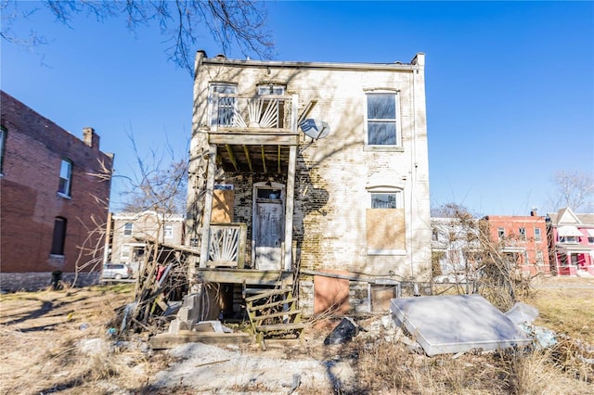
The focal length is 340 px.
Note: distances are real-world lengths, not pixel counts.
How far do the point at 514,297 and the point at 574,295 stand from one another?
7.96 m

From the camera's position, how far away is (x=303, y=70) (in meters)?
11.3

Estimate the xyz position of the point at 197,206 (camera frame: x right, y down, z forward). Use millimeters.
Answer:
(-3066, 271, 10414)

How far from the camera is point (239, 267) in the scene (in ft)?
26.5

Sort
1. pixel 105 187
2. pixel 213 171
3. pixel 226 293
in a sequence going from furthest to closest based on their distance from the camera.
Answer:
1. pixel 105 187
2. pixel 226 293
3. pixel 213 171

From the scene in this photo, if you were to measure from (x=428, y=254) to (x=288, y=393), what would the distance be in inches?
294

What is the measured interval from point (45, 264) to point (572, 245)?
4520cm

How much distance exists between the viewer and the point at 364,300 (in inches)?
400

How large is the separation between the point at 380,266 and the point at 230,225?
485 centimetres

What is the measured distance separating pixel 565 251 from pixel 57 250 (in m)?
43.9

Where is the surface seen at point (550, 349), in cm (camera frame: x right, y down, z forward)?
(385, 230, 513)

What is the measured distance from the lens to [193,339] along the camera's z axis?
6422 mm

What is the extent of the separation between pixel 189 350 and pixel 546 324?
7717 mm

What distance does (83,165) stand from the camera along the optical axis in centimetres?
1934

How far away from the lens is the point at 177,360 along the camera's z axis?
5.61m

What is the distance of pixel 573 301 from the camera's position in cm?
1143

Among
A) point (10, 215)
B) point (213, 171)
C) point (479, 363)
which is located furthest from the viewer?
point (10, 215)

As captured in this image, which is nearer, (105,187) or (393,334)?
(393,334)

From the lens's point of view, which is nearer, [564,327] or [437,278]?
[564,327]

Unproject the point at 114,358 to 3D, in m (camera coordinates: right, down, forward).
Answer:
(-2.77, 2.44, 5.14)

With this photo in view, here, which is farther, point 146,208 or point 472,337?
point 146,208

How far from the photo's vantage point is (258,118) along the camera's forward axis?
8844 mm

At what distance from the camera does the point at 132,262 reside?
101 feet
